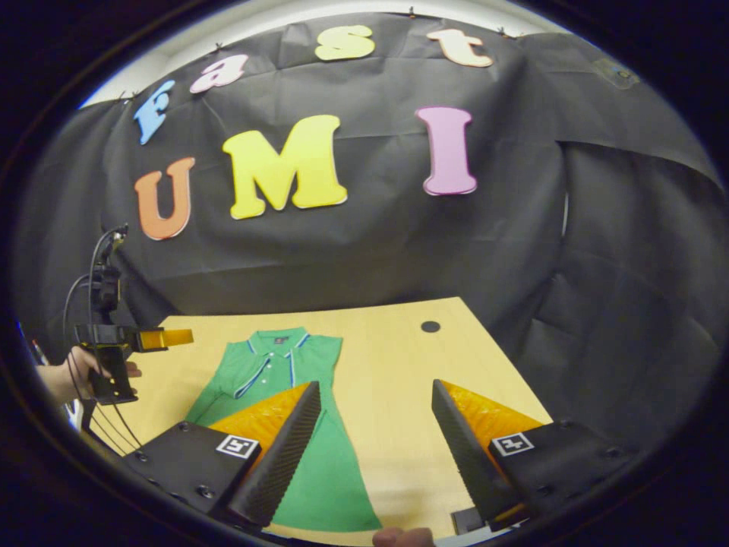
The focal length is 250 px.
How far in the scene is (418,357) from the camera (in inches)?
20.38

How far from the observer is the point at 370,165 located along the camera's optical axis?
600 millimetres

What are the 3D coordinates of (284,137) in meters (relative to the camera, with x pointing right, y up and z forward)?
(-0.231, 0.438, 0.566)

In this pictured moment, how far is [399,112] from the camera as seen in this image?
0.537 m

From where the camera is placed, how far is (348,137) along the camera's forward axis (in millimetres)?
571

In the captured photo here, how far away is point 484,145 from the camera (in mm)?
554

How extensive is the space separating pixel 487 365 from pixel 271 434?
50.4 centimetres

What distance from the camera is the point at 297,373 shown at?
48.7 cm

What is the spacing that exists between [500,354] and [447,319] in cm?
20.9

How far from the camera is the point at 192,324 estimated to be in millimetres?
717

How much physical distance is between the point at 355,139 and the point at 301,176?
0.625 feet

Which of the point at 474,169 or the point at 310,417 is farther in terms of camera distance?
the point at 474,169

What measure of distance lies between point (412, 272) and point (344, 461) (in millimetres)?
596

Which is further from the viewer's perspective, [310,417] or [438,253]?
[438,253]

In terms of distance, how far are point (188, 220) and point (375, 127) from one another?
26.00 inches

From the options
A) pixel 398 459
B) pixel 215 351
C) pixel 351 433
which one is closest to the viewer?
pixel 398 459

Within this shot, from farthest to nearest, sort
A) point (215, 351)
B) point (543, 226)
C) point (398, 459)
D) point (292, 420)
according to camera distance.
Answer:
point (543, 226) > point (215, 351) > point (398, 459) > point (292, 420)

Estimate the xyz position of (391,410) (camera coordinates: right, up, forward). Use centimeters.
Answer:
(4.7, -28.3, 37.7)

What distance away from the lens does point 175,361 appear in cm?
51.3

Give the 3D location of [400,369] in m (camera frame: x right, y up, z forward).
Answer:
(0.077, -0.236, 0.486)

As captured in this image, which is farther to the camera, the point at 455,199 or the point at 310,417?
the point at 455,199

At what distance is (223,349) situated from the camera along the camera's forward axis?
0.584 m

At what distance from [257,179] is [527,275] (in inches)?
36.86
